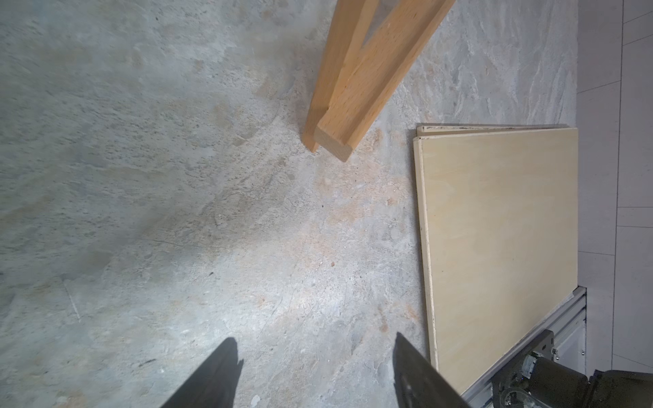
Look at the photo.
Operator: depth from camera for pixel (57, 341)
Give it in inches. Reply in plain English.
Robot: In this image, the depth of pixel (57, 341) is roughly 5 in.
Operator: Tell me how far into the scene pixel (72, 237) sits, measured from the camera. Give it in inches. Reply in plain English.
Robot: Pixel (72, 237) appears at a camera distance of 5 in.
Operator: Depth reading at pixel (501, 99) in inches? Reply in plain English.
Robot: Measured from the camera, pixel (501, 99) is 13 in away.
